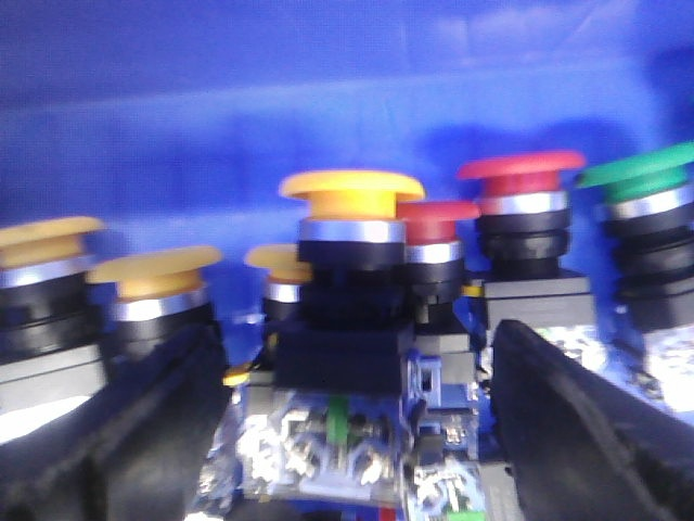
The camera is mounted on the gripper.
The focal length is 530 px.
Measured from the camera, the farther of pixel (504, 45) and the yellow-capped button near (350, 198) is pixel (504, 45).
The image puts pixel (34, 452) at a depth of 0.06 m.
From where the picture was taken, pixel (282, 199) is about 0.19 m away.
The z-distance from the camera to pixel (156, 482) is 0.08 m.
Along the camera's viewing axis, pixel (259, 495) is 0.16 m out.
